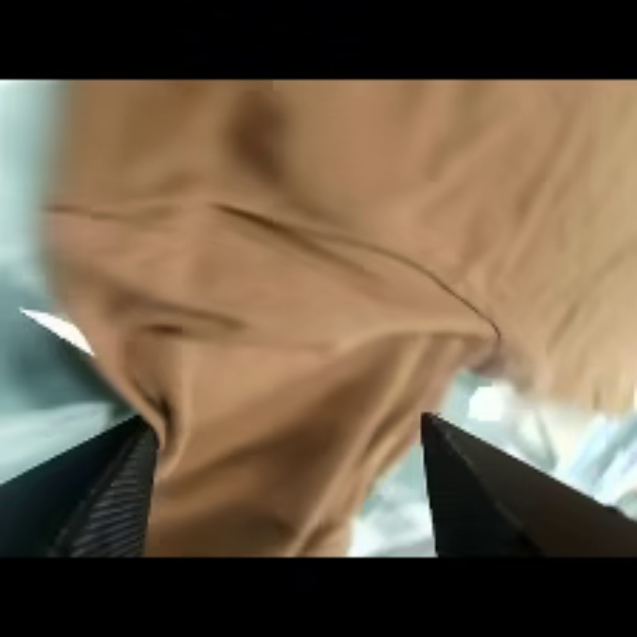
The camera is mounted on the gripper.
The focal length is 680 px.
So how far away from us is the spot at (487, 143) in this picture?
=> That's 19.5 cm.
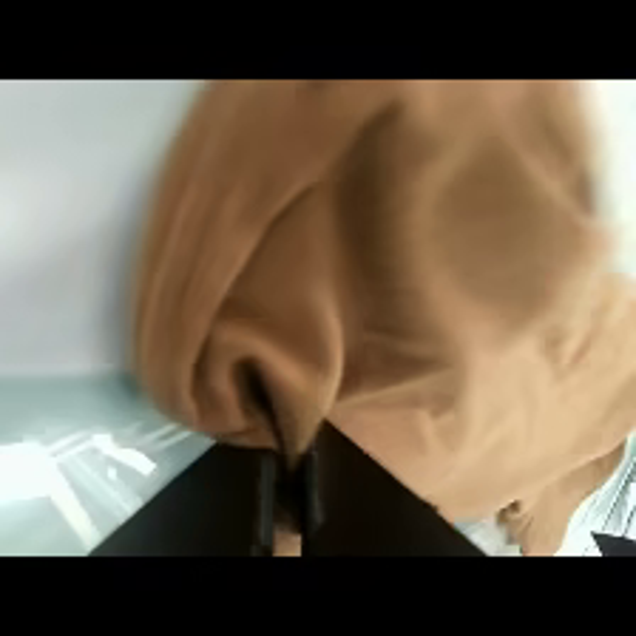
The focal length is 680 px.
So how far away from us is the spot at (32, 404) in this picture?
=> That's 14.7 cm.
